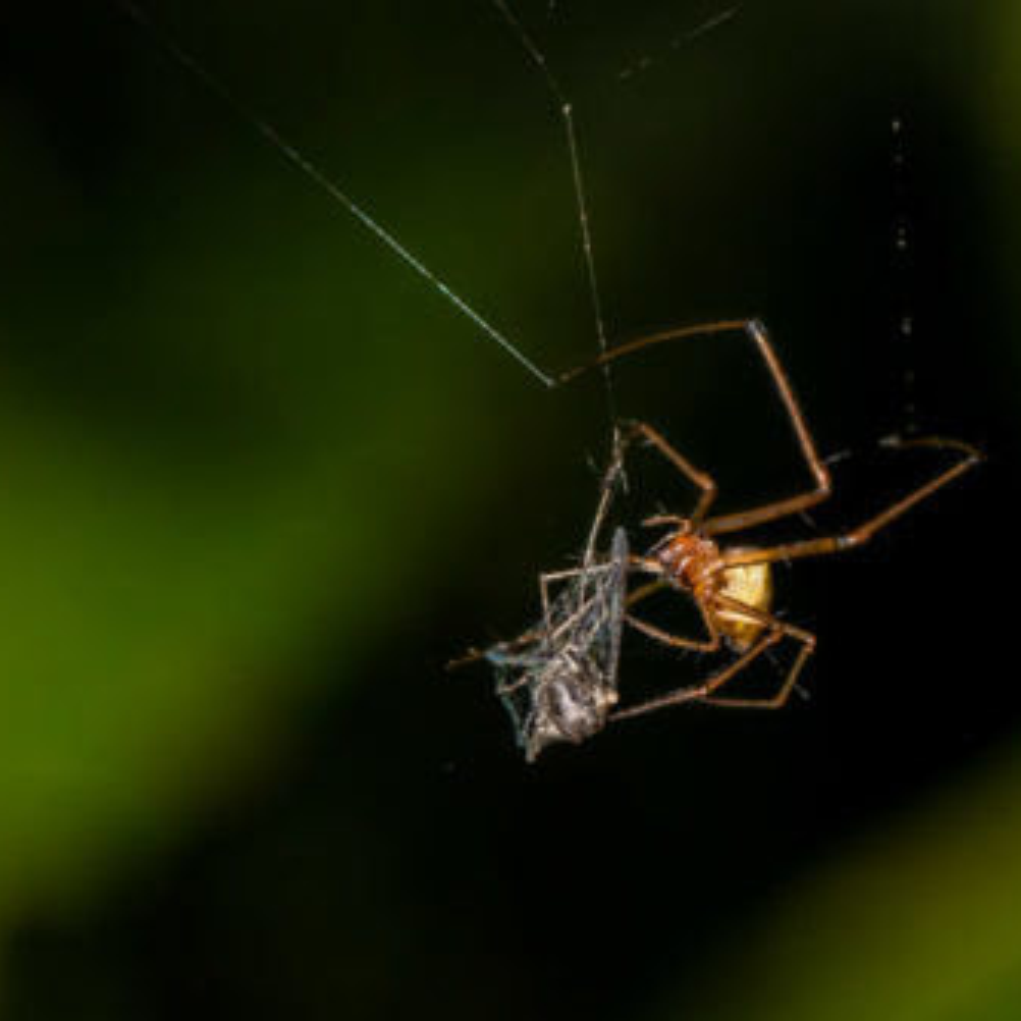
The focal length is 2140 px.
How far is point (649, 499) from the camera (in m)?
0.065
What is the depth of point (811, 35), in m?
0.062
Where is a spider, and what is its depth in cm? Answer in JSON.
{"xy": [738, 563], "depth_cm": 6.2}
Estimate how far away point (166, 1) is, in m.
0.056
